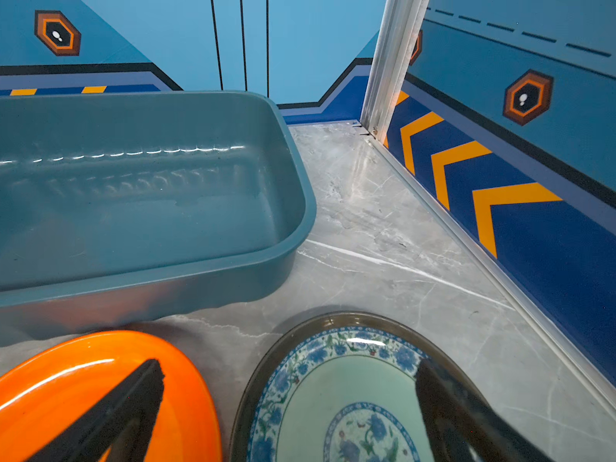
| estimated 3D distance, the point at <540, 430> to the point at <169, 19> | 51.0 centimeters. |
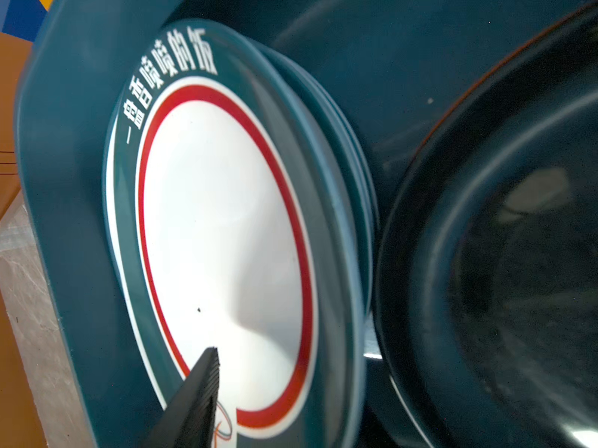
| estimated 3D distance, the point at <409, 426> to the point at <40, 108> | 24.9 centimeters. |
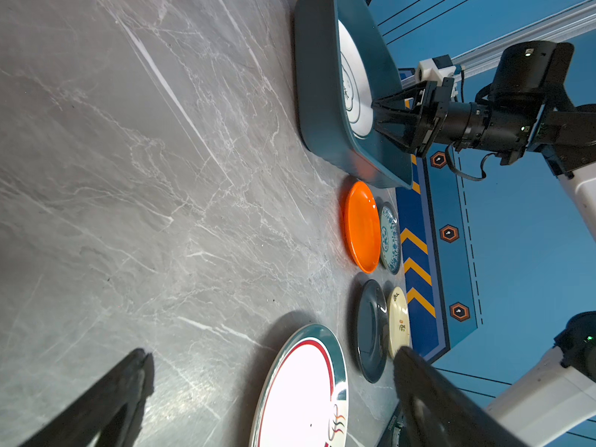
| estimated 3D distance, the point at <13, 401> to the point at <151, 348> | 6.3 centimeters. |
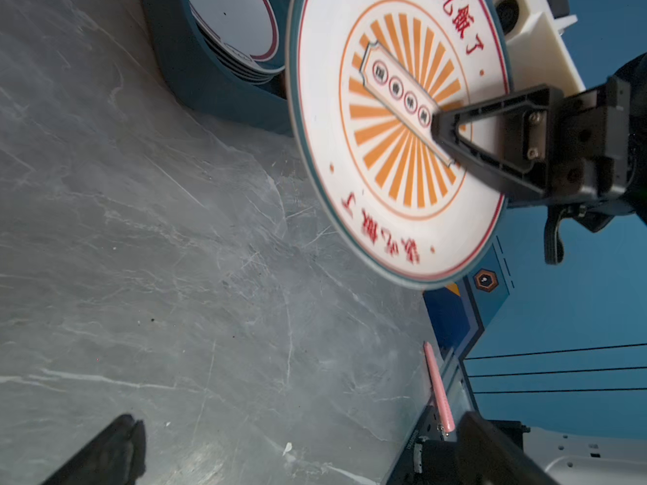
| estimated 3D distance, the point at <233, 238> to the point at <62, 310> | 15.2 centimeters. |
